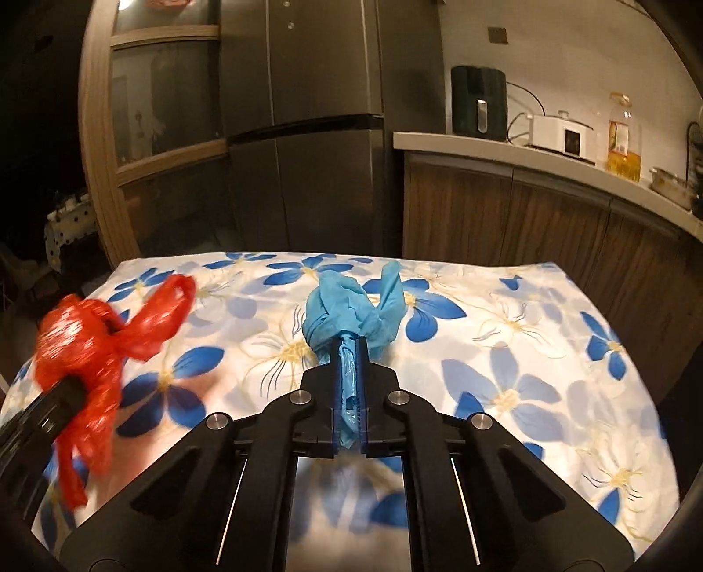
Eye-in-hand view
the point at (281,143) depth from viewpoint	77.2 cm.
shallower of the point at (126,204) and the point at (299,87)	The point at (299,87).
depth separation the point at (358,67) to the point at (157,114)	20.7 cm.
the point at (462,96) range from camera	74.4 cm.
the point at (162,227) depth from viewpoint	91.5 cm.
